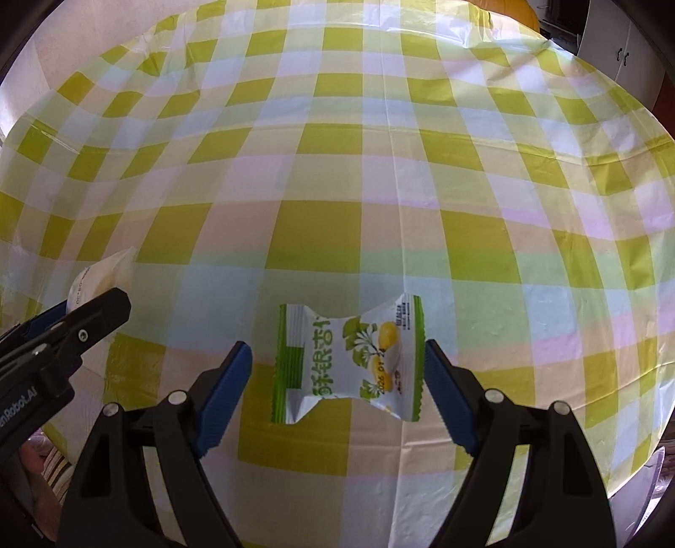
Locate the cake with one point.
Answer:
[103, 274]

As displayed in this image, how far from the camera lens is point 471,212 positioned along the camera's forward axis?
0.171 metres

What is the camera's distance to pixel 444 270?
150 mm

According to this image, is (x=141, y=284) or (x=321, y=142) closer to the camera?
(x=141, y=284)

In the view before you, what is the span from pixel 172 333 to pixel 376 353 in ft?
0.400

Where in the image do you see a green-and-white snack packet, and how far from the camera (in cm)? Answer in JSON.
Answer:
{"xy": [348, 358], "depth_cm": 9.9}

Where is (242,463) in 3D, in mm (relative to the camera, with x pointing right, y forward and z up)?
(-49, 103, -96)

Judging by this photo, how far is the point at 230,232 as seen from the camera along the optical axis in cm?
16.6

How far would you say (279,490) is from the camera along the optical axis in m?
0.097

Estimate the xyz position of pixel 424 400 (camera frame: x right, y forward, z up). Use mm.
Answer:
(45, 117, -63)

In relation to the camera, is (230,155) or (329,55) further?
(329,55)

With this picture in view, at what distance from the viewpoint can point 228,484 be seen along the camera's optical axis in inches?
3.81

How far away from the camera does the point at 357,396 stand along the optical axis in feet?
0.304

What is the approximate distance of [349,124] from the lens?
0.221 metres

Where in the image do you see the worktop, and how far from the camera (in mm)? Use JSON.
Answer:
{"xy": [380, 169], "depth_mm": 190}

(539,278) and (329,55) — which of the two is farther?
(329,55)

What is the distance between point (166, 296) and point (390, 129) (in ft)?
0.776

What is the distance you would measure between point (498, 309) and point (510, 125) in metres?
0.232

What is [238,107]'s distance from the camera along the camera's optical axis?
0.809ft

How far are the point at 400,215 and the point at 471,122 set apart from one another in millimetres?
175
